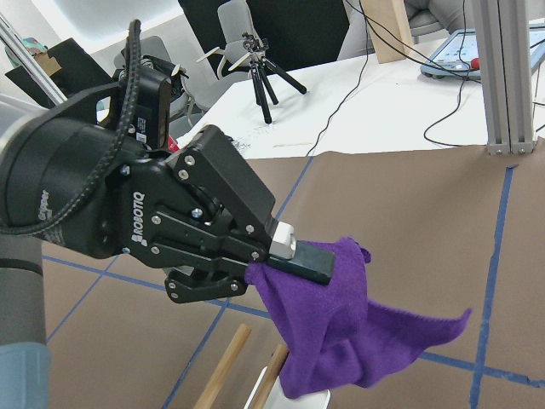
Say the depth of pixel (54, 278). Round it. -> Roughly 1.02 m
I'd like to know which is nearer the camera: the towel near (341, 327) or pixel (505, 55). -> The towel near (341, 327)
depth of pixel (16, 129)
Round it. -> Roughly 0.21 m
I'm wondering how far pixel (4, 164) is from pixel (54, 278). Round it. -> Roughly 0.95 m
